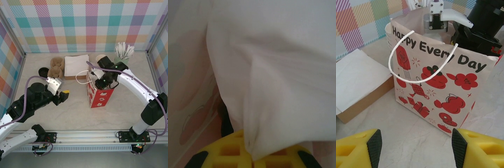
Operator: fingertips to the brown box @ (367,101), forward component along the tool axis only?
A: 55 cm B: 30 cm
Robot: B
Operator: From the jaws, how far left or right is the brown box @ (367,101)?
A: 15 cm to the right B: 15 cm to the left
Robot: B
